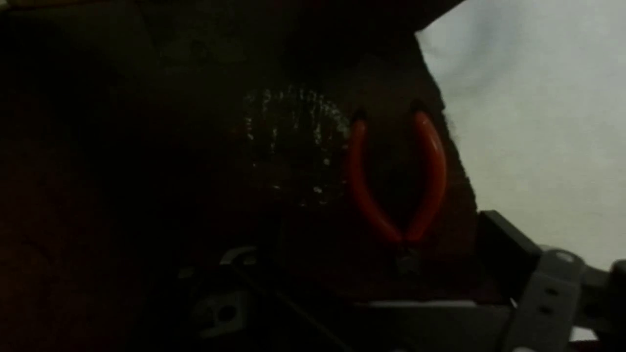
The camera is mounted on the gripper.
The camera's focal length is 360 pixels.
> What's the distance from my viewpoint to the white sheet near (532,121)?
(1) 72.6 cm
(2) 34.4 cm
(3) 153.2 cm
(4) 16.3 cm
(4) 16.3 cm
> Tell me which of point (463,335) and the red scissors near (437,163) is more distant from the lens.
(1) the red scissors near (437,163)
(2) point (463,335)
(1) the red scissors near (437,163)
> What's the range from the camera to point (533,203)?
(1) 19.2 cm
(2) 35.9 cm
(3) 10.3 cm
(1) 19.2 cm
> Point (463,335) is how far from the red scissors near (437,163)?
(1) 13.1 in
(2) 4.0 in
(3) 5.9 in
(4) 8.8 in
(2) 4.0 in
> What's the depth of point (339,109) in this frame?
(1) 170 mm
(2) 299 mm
(1) 170 mm
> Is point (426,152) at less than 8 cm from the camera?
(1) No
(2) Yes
(1) No
